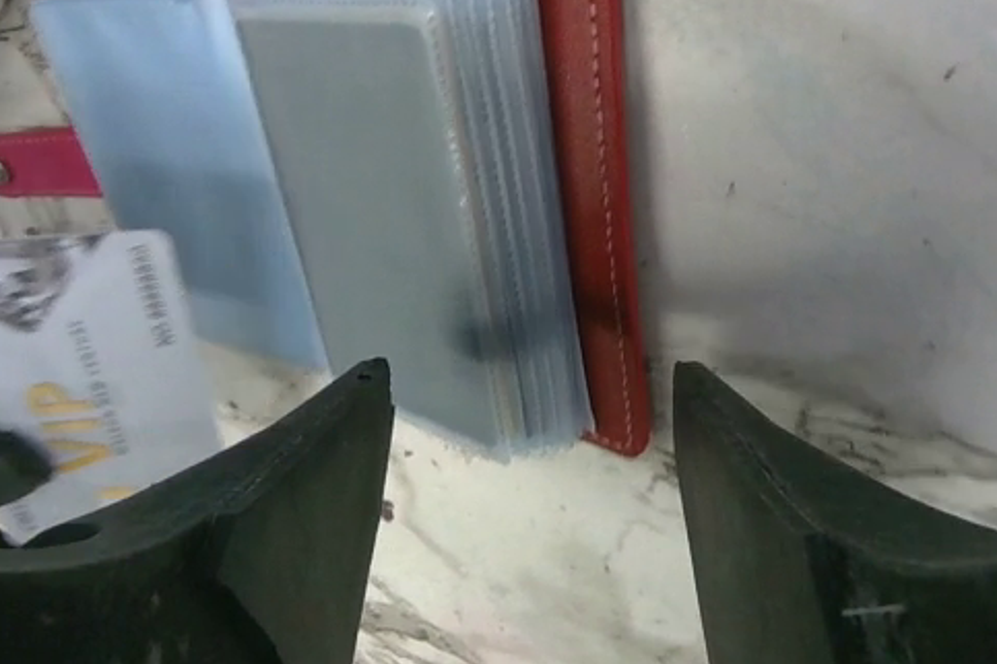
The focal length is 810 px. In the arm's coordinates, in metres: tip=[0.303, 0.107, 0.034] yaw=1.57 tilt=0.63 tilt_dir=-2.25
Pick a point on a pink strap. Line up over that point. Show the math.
Pink strap: at (21, 163)
Going straight down, the gripper lands at: (549, 361)
Offset right in the picture ~ -0.183 m
Offset up in the picture ~ 0.009 m
Picture right, in the arm's axes = (cos(yaw), sin(yaw)) = (cos(1.57), sin(1.57)) = (0.001, 1.000)
Picture up, in the arm's axes = (-sin(yaw), cos(yaw)) = (-1.000, 0.001)
Move = offset right * picture right + offset up * picture up = -0.183 * (0.001, 1.000) + 0.009 * (-1.000, 0.001) = (-0.009, -0.183) m
Goal = tip + move = (0.303, 0.107) + (-0.009, -0.183) = (0.294, -0.076) m
Length of the move = sqrt((-0.009)**2 + (-0.183)**2) = 0.183 m
Lined up before the move (within 0.02 m)? 0.183 >= 0.02, so no
